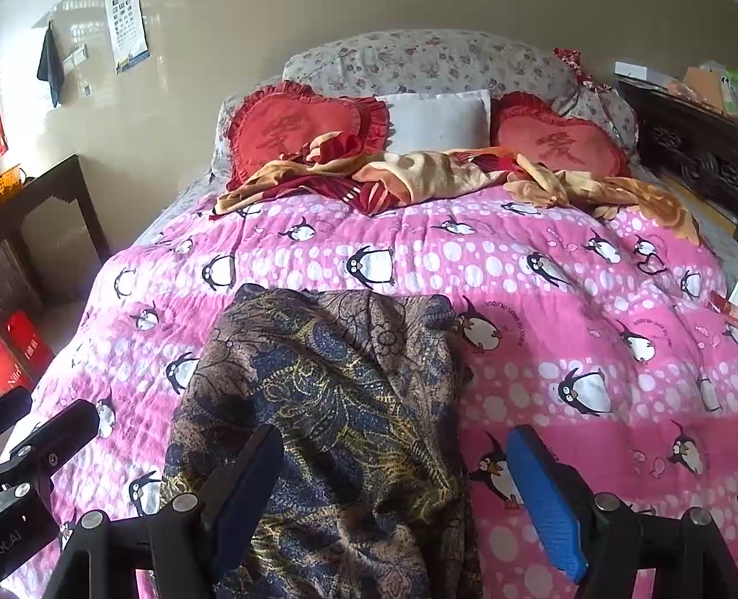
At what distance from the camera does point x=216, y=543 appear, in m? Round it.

0.06

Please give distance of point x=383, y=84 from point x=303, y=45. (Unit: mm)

463

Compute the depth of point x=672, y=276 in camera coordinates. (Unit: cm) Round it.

41

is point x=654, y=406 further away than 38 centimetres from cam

Nope.

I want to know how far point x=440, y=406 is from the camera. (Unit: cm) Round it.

21

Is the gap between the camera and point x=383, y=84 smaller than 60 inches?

Yep.

